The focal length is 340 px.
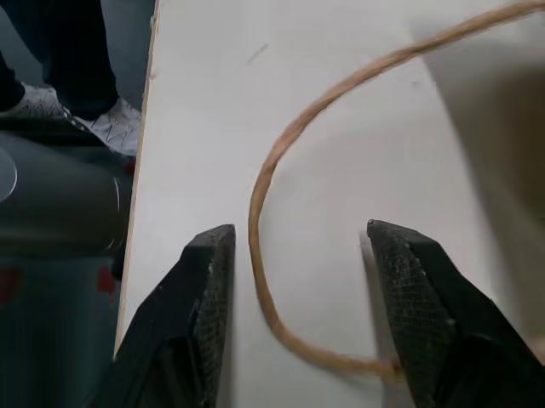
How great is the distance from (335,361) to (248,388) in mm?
26

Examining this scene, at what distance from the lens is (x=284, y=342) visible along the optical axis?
96 mm

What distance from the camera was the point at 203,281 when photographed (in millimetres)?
70

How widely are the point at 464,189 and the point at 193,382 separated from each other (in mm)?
116

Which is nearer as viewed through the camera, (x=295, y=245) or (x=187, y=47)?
(x=295, y=245)

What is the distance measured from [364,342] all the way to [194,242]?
0.191ft

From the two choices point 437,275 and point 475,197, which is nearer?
point 437,275

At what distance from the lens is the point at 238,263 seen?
0.106 metres

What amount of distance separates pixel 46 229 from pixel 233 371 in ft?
0.803

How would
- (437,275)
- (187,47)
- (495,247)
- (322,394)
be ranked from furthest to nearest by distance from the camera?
(187,47) → (495,247) → (322,394) → (437,275)

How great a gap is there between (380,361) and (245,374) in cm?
3.9

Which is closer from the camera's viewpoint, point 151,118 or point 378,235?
point 378,235

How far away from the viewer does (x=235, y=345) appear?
0.096 meters

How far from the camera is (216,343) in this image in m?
0.077

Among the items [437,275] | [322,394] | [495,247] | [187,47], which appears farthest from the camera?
[187,47]

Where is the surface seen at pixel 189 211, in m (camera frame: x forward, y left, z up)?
(0.114, 0.027, -0.003)

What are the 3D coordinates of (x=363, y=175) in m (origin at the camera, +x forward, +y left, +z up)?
(0.124, -0.035, 0.010)

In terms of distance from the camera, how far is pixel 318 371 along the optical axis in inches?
3.68

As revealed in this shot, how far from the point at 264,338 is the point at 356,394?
0.030 meters

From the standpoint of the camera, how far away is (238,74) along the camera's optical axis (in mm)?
148

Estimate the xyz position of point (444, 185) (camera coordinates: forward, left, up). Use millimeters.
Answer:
(127, -67, 7)

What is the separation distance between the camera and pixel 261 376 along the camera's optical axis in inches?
3.64

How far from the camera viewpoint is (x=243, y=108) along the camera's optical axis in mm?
139
